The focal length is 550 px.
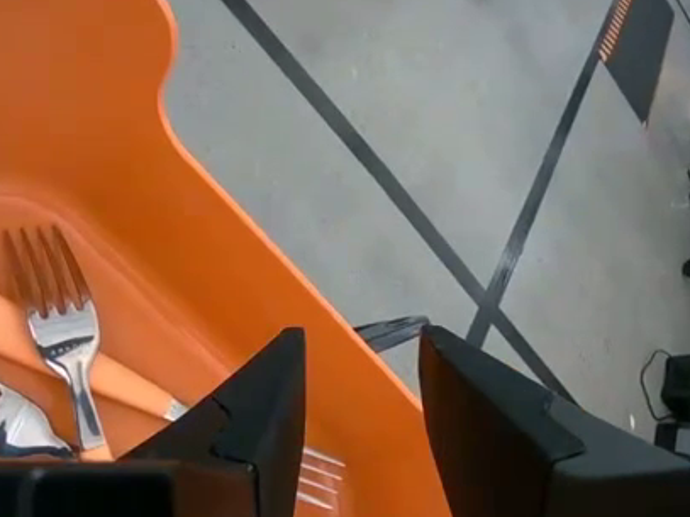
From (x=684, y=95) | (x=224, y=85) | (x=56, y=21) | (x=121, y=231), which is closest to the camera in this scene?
(x=56, y=21)

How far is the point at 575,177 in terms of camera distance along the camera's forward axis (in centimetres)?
231.6

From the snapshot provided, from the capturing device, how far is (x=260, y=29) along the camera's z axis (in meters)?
1.432

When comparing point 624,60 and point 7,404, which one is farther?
point 624,60

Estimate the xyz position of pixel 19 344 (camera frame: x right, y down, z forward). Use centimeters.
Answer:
(-12.3, 3.3, 20.1)

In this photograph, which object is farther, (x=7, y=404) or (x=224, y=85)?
(x=224, y=85)

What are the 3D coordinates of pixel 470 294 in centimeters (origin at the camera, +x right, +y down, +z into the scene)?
(38.0, 10.8, 170.2)

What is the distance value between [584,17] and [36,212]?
10.268ft

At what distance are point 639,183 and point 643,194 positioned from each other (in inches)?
2.03

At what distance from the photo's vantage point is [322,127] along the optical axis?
1484 millimetres

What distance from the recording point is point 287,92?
1.435 meters

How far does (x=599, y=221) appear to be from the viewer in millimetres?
2345

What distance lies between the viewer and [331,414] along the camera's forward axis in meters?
0.254

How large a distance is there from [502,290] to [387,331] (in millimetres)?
1593

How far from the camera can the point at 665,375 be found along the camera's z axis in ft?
7.809

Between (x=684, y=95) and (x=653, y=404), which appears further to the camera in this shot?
(x=684, y=95)

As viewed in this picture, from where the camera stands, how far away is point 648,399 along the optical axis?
223.8 centimetres

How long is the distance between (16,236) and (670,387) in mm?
2639

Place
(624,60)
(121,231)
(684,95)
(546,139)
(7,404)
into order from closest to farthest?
(7,404) < (121,231) < (546,139) < (624,60) < (684,95)

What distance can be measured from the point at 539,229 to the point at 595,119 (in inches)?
34.72

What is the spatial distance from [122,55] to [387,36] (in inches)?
68.45

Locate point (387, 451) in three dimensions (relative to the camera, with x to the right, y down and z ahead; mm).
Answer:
(19, 87, 250)

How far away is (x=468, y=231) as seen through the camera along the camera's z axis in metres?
1.777
